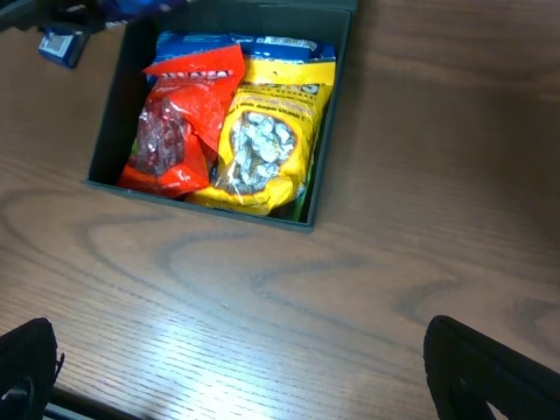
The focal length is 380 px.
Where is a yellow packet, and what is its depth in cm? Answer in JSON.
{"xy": [275, 114], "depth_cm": 31.9}
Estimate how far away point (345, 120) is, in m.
0.373
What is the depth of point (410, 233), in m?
0.349
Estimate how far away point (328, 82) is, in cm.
33.7
